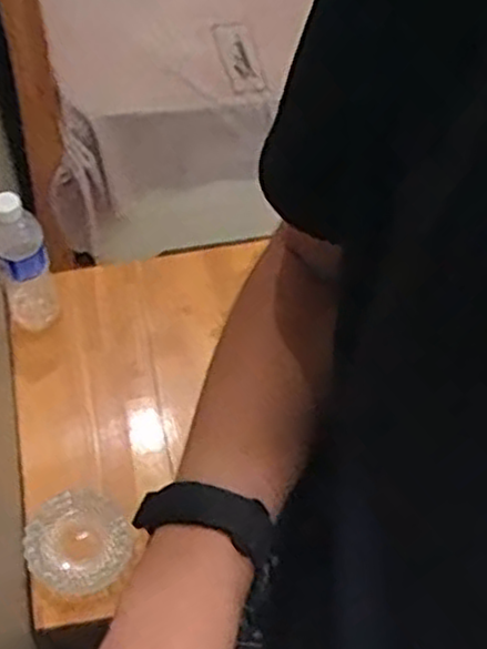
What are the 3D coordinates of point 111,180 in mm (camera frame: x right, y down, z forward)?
(-239, -259, 1473)

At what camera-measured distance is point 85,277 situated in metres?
1.127

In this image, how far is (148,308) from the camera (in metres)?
1.115

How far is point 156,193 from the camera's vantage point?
157.9cm

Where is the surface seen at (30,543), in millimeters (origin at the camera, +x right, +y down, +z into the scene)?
(-254, 260, 930)

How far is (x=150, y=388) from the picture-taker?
1.083 m

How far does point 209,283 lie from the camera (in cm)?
113.9

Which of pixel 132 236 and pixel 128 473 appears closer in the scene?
pixel 128 473

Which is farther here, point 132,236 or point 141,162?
point 132,236

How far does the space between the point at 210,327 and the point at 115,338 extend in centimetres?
13.3

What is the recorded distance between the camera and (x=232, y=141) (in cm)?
153.9

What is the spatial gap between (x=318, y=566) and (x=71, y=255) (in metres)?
1.356

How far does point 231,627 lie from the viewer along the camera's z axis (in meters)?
0.350

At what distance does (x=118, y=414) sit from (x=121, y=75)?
28.00 inches

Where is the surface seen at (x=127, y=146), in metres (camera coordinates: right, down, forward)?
(-0.202, -0.304, 1.416)

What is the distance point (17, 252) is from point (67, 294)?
101mm

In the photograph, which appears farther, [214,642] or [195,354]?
[195,354]

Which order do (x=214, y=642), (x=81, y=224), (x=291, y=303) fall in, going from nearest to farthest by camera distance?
1. (x=214, y=642)
2. (x=291, y=303)
3. (x=81, y=224)

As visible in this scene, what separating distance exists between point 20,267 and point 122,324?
17.6 cm

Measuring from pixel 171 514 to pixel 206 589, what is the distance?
47 millimetres

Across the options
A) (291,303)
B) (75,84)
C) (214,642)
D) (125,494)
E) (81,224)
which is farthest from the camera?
(81,224)

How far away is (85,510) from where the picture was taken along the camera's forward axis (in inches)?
38.67

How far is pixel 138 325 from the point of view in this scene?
1.105 metres
